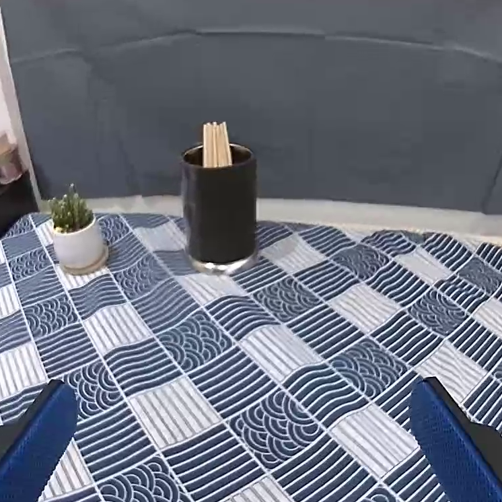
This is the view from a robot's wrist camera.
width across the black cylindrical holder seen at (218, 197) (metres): 0.101
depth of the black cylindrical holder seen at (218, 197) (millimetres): 542
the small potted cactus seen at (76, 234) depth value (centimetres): 56.6
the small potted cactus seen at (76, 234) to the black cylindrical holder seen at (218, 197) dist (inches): 8.4
